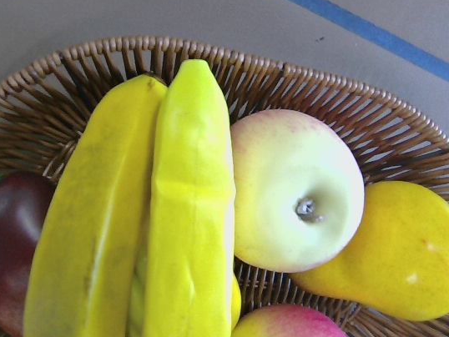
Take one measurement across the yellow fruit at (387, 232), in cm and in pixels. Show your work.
Physical size ≈ 6.6 cm
Opposite edges: (366, 305), (402, 182)
Size in pixels = sqrt((402 - 366)^2 + (305 - 182)^2) = 128 px
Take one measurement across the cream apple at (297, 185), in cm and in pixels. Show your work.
Physical size ≈ 7.5 cm
Opposite edges: (296, 111), (300, 270)
Size in pixels = sqrt((300 - 296)^2 + (270 - 111)^2) = 159 px
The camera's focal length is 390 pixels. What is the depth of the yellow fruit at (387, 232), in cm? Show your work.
Distance from the camera = focal length * physical size / size in pixels = 390 * 6.6 / 128 = 20.1 cm
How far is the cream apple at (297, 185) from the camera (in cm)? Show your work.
Distance from the camera = focal length * physical size / size in pixels = 390 * 7.5 / 159 = 18.4 cm
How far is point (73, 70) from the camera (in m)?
0.188
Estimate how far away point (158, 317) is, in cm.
13.9
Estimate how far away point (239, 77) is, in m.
0.204
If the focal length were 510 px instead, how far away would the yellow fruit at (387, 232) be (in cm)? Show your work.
Distance from the camera = focal length * physical size / size in pixels = 510 * 6.6 / 128 = 26.3 cm
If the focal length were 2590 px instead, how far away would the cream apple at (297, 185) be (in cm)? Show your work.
Distance from the camera = focal length * physical size / size in pixels = 2590 * 7.5 / 159 = 122.2 cm
